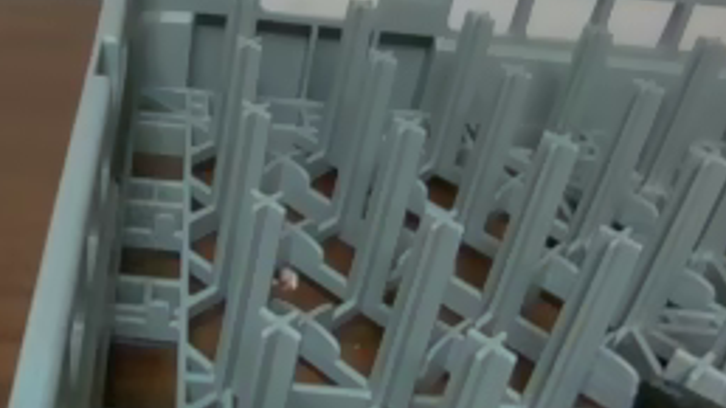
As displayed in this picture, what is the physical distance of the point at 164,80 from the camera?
17.98 inches

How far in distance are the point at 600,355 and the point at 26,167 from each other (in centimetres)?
25.0

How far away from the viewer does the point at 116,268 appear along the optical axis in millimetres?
346

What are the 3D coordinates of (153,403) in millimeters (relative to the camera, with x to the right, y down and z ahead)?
(-71, 68, 307)

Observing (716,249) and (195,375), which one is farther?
(716,249)

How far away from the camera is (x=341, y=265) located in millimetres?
398

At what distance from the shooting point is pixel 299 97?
1.536 feet

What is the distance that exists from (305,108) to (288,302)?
0.424 ft

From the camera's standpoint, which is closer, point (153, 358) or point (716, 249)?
point (153, 358)

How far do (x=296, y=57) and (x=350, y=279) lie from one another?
143mm

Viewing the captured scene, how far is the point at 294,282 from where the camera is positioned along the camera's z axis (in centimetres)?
37.8

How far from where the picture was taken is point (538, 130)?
0.465 metres

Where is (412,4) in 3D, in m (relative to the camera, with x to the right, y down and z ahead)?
(0.022, -0.095, 0.444)

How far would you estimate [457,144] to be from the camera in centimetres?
46.5

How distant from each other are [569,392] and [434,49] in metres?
0.190

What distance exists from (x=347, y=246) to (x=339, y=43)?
111 mm

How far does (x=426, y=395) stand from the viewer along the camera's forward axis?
339 millimetres

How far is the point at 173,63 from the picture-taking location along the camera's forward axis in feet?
1.493

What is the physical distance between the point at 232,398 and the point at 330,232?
0.405 ft

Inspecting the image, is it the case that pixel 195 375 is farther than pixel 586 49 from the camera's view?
No

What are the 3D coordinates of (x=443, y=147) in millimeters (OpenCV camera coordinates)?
(36, -28, 463)
